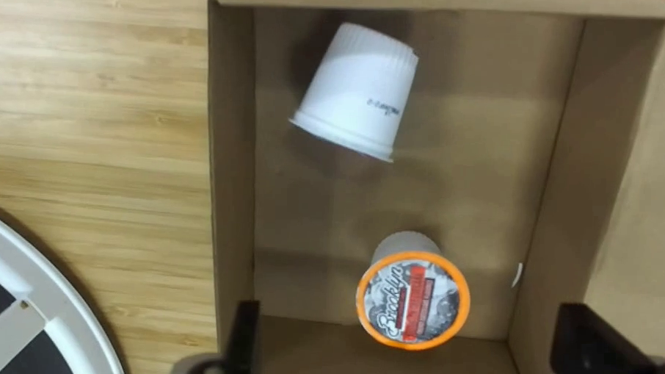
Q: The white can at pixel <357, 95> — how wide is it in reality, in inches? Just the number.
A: 1.5
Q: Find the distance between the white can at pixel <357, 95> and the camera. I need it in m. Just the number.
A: 0.208
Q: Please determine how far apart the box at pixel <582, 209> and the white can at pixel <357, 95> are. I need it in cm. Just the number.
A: 10.0
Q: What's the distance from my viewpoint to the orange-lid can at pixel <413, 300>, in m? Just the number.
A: 0.243
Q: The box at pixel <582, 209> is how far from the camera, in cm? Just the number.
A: 21.3
